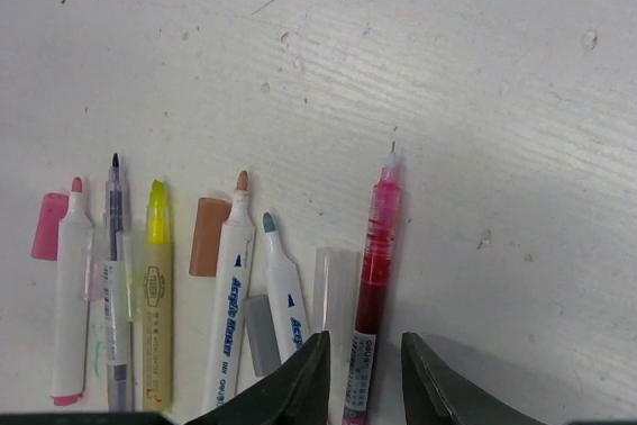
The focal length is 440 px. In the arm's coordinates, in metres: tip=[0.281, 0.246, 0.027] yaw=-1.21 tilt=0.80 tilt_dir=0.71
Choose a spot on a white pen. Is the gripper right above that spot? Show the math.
White pen: at (238, 228)
Going straight down, the gripper lands at: (370, 318)
Gap right in the image ≈ -0.053 m
Gap up in the image ≈ 0.031 m
Image right, in the arm's axes = (cos(yaw), sin(yaw)) = (cos(-1.21), sin(-1.21)) = (0.353, -0.936)
Image up, in the arm's axes = (-sin(yaw), cos(yaw)) = (0.936, 0.353)
Move = gap right · image right + gap up · image up = -0.053 · (0.353, -0.936) + 0.031 · (0.936, 0.353) = (0.010, 0.061) m
Goal = tip + move = (0.281, 0.246) + (0.010, 0.061) = (0.291, 0.307) m
Length of the move = √(0.010² + 0.061²) = 0.062 m
Lined up (within 0.02 m)? 0.062 ≥ 0.02, so no
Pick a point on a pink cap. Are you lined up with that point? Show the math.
Pink cap: at (53, 208)
Going straight down, the gripper lands at: (370, 318)
Gap right in the image ≈ -0.154 m
Gap up in the image ≈ 0.039 m
Image right, in the arm's axes = (cos(yaw), sin(yaw)) = (cos(-1.21), sin(-1.21)) = (0.353, -0.936)
Image up, in the arm's axes = (-sin(yaw), cos(yaw)) = (0.936, 0.353)
Move = gap right · image right + gap up · image up = -0.154 · (0.353, -0.936) + 0.039 · (0.936, 0.353) = (-0.018, 0.158) m
Goal = tip + move = (0.281, 0.246) + (-0.018, 0.158) = (0.263, 0.404) m
Length of the move = √((-0.018)² + 0.158²) = 0.159 m
Lined up (within 0.02 m)? 0.159 ≥ 0.02, so no
